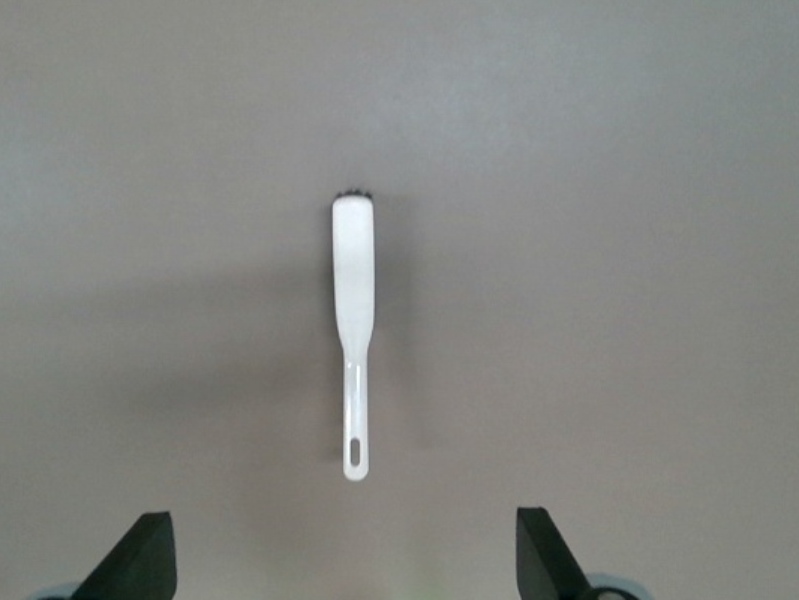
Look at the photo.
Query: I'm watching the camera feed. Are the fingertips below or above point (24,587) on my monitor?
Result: The fingertips appear above point (24,587) in the picture.
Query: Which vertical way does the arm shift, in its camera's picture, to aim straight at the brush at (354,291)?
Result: Needs to go up.
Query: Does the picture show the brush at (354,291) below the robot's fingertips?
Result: No.
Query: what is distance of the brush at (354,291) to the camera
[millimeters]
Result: Its depth is about 572 millimeters.
